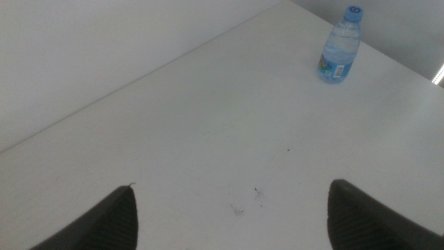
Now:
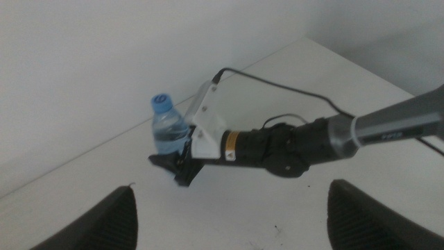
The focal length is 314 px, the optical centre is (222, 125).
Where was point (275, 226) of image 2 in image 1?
[255, 189]
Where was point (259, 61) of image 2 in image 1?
[240, 24]
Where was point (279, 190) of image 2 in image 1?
[259, 154]
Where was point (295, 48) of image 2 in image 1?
[277, 11]
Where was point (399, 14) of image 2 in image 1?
out of view
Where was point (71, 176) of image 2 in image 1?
[46, 145]
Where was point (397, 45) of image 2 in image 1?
[379, 8]
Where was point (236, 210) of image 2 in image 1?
[216, 175]
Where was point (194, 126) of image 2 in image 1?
moved
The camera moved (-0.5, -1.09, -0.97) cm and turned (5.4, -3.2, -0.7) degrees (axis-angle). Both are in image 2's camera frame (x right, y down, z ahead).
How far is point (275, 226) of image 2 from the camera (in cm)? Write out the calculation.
In image 1: (255, 189)
Lens distortion: small
With the camera's turn undone = (255, 189) rotated by (-5.4, 3.2, 0.7) degrees = (273, 222)
Shift in y = 222 - 226 = -4 px, too small to triangulate
Depth by eye ≈ 52.5 cm
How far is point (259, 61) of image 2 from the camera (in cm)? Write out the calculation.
In image 1: (240, 24)
Lens distortion: small
With the camera's turn undone = (240, 24) rotated by (-5.4, 3.2, 0.7) degrees = (258, 56)
Shift in y = 56 - 61 = -5 px, too small to triangulate
Depth by eye ≈ 84.2 cm
